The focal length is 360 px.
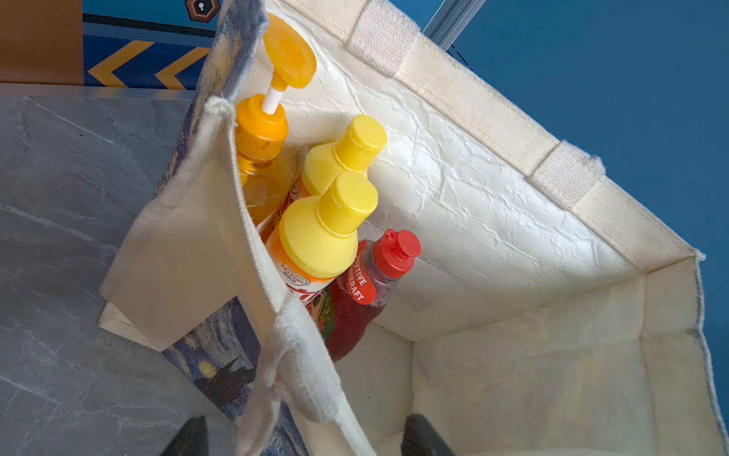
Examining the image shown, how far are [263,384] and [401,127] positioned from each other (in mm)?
209

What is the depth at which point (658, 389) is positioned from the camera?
0.787 feet

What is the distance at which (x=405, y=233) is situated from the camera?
0.911 feet

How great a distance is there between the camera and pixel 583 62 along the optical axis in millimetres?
606

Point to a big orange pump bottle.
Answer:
(262, 137)

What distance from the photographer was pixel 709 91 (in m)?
0.524

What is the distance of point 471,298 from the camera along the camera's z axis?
37.4 centimetres

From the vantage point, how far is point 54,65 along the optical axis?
1.258ft

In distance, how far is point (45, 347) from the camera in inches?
10.36

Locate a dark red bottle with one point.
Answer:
(362,305)

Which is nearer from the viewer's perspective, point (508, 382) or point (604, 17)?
point (508, 382)

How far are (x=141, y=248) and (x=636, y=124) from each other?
25.69 inches

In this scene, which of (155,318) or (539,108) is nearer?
(155,318)

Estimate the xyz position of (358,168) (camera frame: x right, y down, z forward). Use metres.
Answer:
(-0.006, -0.038, 0.246)

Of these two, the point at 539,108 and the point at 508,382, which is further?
the point at 539,108

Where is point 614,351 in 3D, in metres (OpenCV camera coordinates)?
(0.166, 0.079, 0.275)

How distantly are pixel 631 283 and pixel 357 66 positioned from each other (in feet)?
0.809

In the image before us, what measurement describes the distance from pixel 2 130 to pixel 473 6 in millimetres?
729

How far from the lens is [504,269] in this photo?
1.078 feet
